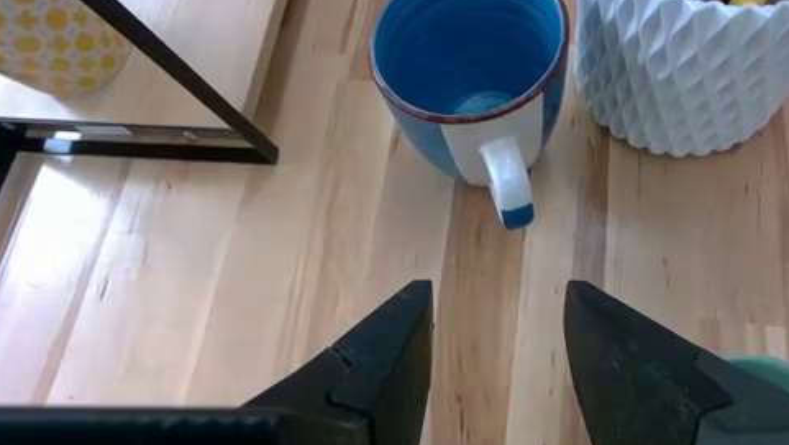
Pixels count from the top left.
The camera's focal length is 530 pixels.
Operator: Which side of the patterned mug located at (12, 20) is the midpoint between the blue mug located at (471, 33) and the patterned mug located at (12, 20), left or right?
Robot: Right
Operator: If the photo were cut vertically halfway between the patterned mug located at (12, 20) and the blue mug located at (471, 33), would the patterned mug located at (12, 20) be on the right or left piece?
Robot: Left
